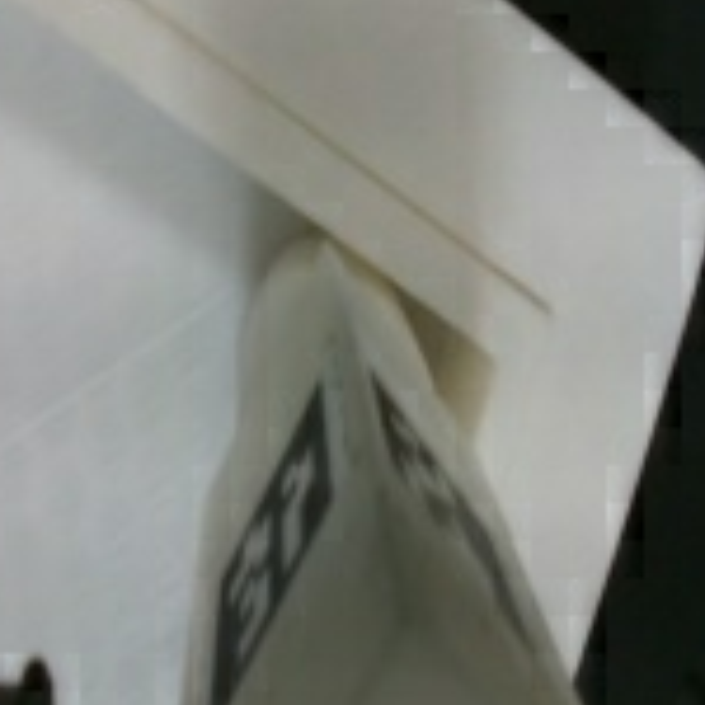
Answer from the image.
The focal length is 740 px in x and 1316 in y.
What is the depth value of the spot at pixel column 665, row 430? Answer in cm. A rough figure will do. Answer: 16
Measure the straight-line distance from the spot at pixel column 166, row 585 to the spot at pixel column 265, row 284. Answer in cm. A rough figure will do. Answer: 4
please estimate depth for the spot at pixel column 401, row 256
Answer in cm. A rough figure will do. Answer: 11
